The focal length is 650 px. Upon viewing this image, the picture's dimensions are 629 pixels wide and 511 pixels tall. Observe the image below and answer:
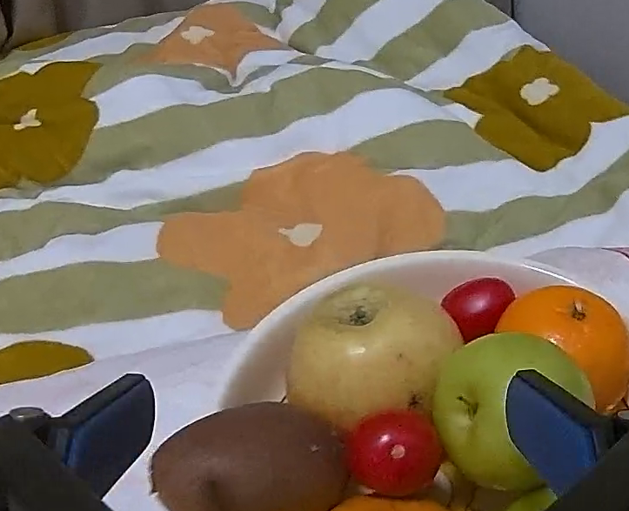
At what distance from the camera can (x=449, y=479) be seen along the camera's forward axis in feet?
0.676

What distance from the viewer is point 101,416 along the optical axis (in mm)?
122

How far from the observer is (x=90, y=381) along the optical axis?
315 millimetres

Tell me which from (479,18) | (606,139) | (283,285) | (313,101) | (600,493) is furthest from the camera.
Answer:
(479,18)

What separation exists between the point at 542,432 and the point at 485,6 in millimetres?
929

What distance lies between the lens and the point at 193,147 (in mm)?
741

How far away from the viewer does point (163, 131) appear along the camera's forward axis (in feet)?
2.459

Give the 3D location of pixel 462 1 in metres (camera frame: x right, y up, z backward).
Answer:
(0.225, 0.387, -0.921)

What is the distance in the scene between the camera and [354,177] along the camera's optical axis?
68.9 cm

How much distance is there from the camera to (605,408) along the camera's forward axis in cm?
23.7

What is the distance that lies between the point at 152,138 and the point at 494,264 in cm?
55.0

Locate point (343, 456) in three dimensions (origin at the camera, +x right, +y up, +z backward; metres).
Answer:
(0.009, -0.065, -0.204)

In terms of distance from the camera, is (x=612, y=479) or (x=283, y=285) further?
(x=283, y=285)

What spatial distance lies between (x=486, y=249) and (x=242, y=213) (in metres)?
0.254

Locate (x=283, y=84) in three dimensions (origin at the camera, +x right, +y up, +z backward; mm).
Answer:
(-39, 212, -786)

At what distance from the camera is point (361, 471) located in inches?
7.80

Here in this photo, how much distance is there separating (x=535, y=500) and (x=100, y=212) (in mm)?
607

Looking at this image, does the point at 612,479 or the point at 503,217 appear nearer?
the point at 612,479

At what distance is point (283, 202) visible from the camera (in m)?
0.684

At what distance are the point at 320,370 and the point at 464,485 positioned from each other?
0.065 meters

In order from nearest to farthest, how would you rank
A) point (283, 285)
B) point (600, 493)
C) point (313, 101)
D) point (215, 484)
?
point (600, 493) → point (215, 484) → point (283, 285) → point (313, 101)

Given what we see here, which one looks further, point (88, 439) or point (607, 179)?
point (607, 179)

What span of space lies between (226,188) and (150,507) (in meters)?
0.494
